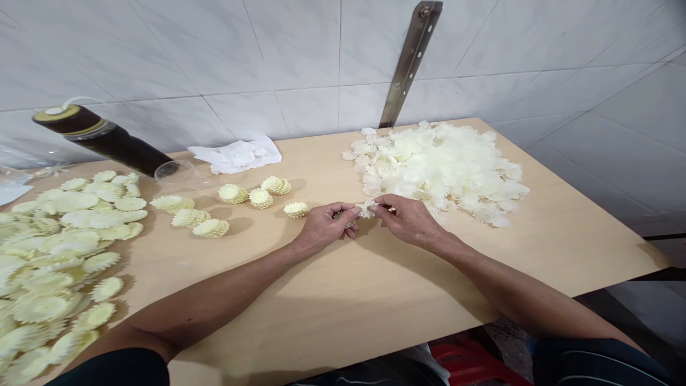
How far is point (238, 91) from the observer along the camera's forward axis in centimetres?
36.1

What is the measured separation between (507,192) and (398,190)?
279 mm

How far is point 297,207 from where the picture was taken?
33.6cm

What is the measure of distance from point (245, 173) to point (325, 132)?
11.24 inches

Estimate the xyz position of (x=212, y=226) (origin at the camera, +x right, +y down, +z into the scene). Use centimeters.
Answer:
(-22.2, 7.7, 30.0)

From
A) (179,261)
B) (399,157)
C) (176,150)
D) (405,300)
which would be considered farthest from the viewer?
(176,150)

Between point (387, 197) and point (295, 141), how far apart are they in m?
0.353

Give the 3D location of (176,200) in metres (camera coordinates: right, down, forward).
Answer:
(-0.317, 0.018, 0.330)

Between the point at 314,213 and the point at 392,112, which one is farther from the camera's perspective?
the point at 392,112

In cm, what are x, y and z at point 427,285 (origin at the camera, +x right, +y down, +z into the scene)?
(15.1, 20.4, 28.3)

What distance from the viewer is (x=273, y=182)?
346 millimetres

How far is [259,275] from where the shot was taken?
244mm

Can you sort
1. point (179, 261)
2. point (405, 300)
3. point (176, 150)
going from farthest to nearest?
point (176, 150) → point (179, 261) → point (405, 300)

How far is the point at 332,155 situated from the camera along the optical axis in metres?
0.454

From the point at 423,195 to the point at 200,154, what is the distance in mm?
536

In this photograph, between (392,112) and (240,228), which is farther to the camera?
(392,112)

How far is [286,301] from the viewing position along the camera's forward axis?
0.273 metres

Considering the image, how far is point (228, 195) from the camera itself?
336 millimetres

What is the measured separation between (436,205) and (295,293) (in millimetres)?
344

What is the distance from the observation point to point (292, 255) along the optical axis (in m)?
0.253

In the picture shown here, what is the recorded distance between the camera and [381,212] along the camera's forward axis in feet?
0.947

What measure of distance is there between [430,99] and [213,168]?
2.087 feet

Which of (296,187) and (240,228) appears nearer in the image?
(240,228)
